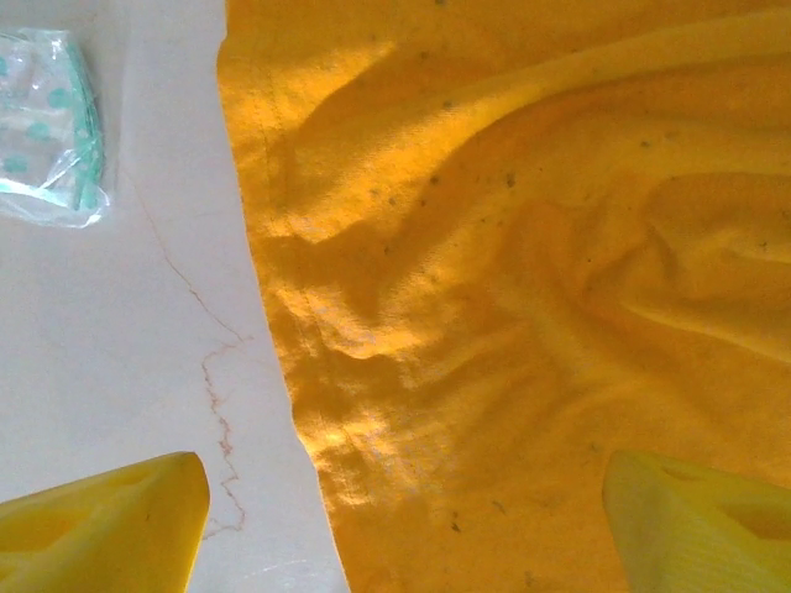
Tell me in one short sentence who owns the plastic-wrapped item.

The photo can't show who owns it.

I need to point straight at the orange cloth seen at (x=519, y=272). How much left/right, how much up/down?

Right: 3.9cm, then up: 0.9cm

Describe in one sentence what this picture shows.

A wrinkled orange-yellow cloth with dark specks lies on a pale surface with a thin brownish crack-like line, near a clear plastic-wrapped item with green dots, while two yellow gripper fingers show at the bottom corners.

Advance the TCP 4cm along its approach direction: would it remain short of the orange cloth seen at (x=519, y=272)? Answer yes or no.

Yes

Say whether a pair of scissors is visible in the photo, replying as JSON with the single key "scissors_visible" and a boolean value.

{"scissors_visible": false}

